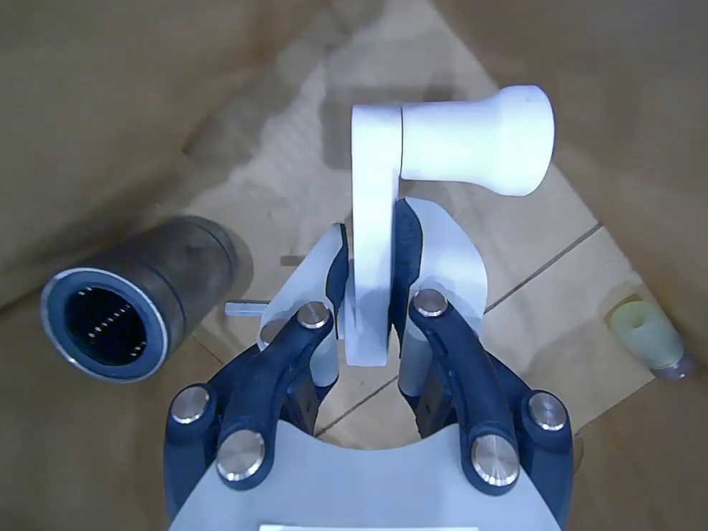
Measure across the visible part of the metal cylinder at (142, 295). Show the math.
Real size ≈ 4.9 cm
Edges: (118, 245), (170, 353)
Size in pixels = sqrt((170 - 118)^2 + (353 - 245)^2) = 120 px
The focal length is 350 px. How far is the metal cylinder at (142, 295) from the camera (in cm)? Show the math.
Depth = focal length * real size / size in pixels = 350 * 4.9 / 120 = 14.3 cm
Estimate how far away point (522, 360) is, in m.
0.207
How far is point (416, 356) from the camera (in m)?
0.086
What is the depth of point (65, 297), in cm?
13.1
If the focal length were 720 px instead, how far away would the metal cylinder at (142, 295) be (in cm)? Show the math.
Depth = focal length * real size / size in pixels = 720 * 4.9 / 120 = 29.4 cm
